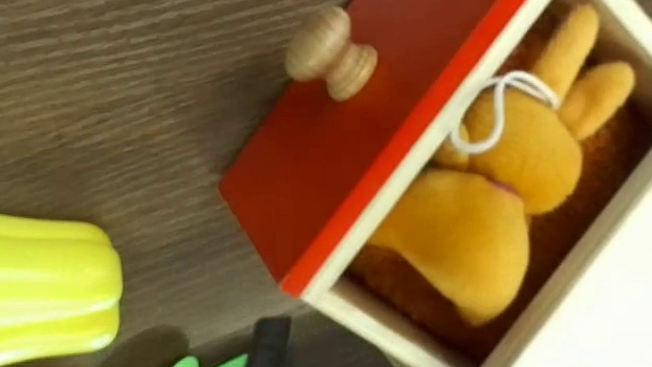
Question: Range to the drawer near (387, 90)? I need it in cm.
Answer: 22.1 cm.

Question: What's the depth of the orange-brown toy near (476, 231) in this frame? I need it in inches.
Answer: 8.3 in.

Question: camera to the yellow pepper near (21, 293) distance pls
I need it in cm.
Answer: 23.4 cm.

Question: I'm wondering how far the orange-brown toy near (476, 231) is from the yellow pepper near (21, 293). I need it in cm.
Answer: 13.6 cm.

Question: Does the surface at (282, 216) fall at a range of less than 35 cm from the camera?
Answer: Yep.

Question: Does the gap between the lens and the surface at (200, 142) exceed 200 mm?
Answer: Yep.

